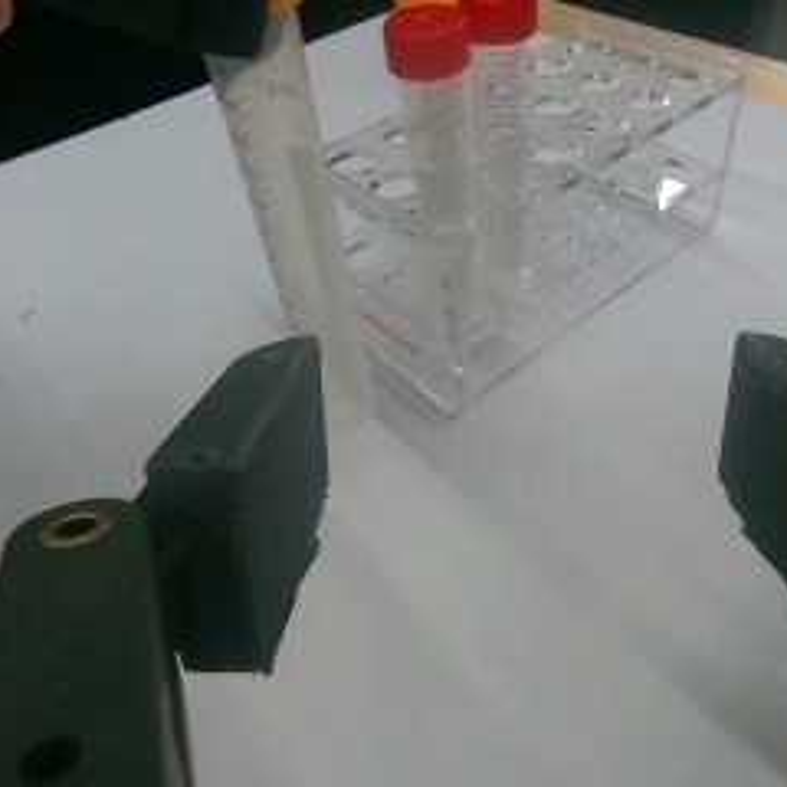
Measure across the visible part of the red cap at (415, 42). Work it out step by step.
Real span ≈ 2.0 cm
Opposite edges: (385, 42), (467, 42)
Apparent span = 467 − 385 = 82 px
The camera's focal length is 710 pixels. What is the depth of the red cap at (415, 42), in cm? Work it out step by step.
Depth = focal length × real span / apparent span = 710 × 2.0 / 82 = 17.3 cm
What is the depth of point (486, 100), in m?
0.195
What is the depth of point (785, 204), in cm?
32.7
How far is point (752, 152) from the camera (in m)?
0.360
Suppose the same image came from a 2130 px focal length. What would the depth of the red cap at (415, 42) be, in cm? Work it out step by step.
Depth = focal length × real span / apparent span = 2130 × 2.0 / 82 = 52.0 cm
